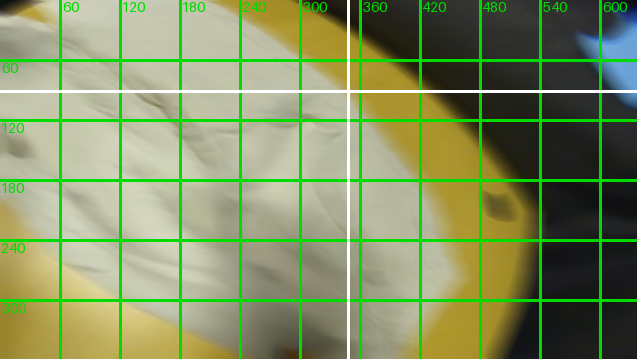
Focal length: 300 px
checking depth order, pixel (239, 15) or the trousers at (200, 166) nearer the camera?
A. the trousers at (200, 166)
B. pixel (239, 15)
A. the trousers at (200, 166)
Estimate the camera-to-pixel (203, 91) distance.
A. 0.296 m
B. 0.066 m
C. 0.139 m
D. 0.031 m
A. 0.296 m
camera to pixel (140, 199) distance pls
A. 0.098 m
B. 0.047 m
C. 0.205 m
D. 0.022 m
C. 0.205 m
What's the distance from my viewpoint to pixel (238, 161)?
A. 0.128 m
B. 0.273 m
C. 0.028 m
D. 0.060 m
B. 0.273 m
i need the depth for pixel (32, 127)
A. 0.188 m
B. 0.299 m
A. 0.188 m
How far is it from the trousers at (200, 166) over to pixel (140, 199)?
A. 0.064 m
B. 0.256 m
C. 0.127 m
A. 0.064 m
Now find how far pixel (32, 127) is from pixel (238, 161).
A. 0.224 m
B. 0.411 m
A. 0.224 m
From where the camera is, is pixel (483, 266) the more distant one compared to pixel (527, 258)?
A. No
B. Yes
A. No
